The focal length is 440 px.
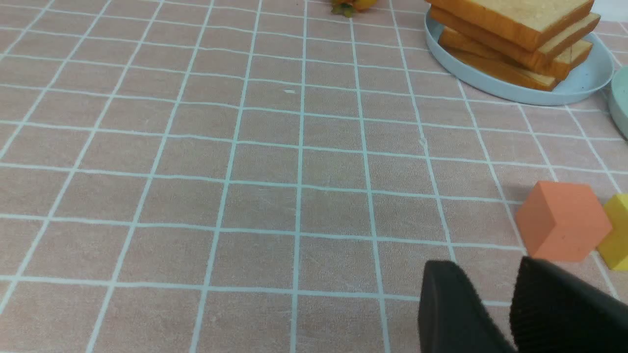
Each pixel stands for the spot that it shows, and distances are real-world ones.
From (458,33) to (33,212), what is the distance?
359 mm

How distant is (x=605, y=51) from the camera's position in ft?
1.460

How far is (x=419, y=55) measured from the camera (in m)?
0.427

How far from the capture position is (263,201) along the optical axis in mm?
270

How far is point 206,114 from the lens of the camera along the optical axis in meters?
0.319

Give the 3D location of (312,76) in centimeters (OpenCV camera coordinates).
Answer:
(-0.3, -9.0, 37.5)

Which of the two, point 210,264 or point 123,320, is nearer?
point 123,320

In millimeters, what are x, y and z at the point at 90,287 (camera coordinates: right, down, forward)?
(-109, 51, 215)

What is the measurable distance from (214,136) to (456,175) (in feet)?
0.562

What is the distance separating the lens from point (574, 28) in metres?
0.386

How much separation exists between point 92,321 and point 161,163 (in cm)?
10.6

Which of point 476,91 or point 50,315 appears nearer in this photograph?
point 50,315

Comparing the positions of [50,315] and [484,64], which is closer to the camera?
[50,315]

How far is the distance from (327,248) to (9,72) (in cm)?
26.1

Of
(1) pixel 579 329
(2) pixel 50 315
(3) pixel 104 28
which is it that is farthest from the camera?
(3) pixel 104 28

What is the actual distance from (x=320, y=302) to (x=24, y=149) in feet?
0.659

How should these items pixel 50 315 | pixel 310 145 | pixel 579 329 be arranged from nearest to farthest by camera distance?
pixel 579 329 → pixel 50 315 → pixel 310 145

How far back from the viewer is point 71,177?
10.23 inches

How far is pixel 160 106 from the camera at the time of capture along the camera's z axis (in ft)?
1.040

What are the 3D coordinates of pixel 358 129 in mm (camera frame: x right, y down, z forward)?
(32, -40, 334)

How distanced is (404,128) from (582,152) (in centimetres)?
14.8

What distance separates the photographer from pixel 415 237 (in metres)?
0.270

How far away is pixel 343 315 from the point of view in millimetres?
226
